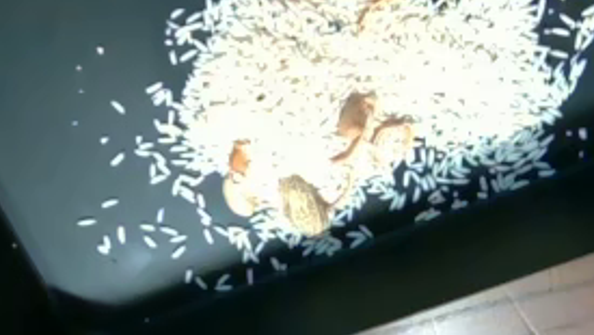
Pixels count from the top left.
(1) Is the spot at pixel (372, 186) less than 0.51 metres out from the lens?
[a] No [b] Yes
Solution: [b]
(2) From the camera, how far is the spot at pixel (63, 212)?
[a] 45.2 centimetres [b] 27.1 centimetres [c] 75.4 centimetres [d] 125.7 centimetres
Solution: [b]
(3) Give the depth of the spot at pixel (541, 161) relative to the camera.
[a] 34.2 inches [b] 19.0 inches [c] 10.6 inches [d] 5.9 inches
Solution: [c]
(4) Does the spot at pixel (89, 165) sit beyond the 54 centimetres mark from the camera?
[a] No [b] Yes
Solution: [a]
